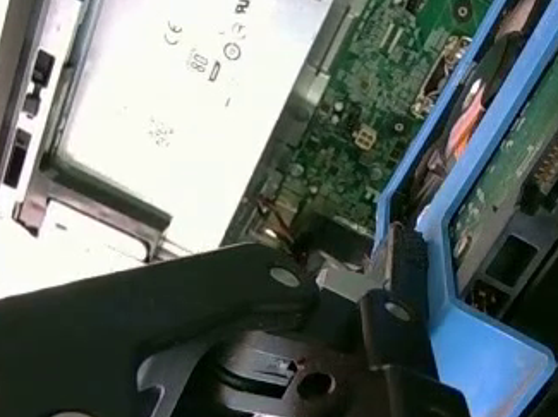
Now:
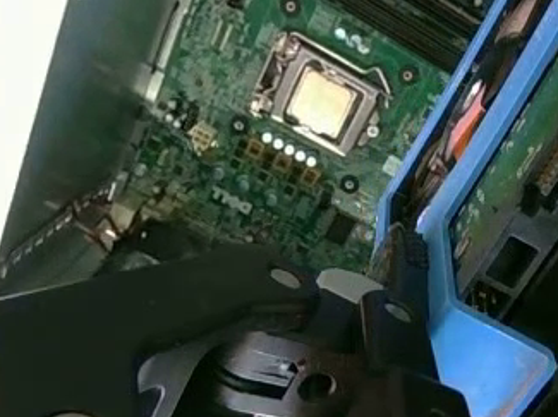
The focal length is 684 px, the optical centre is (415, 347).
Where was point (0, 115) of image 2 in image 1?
[245, 116]
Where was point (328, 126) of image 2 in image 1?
hidden
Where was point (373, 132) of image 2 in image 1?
hidden
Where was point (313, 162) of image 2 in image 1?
hidden
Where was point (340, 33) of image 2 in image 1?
hidden
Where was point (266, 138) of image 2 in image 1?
hidden
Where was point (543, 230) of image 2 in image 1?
moved
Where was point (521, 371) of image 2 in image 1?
moved
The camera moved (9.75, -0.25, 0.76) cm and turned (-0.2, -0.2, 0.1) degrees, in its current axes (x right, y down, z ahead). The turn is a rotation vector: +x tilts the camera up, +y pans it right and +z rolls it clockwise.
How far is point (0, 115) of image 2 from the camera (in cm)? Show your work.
In image 1: (245, 116)
Lens distortion: too large to triangulate
Depth by eye ≈ 27.0 cm
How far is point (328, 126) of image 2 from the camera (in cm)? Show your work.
In image 1: hidden, so can't triangulate
Depth by eye ≈ 40.4 cm
